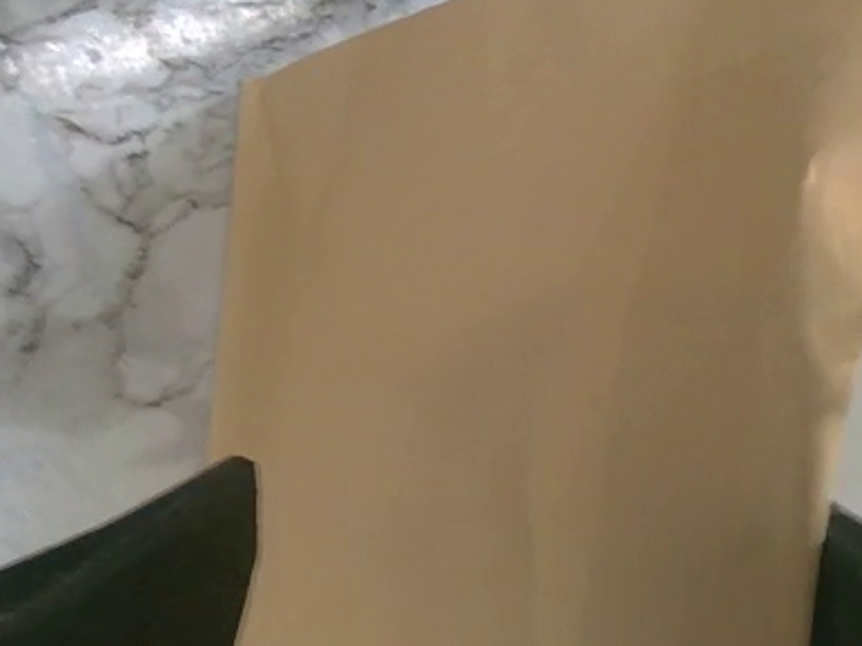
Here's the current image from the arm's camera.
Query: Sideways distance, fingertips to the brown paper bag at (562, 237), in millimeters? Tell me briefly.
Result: It's 12 millimetres right.
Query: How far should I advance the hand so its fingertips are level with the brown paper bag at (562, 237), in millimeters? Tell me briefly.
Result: About 36 millimetres.
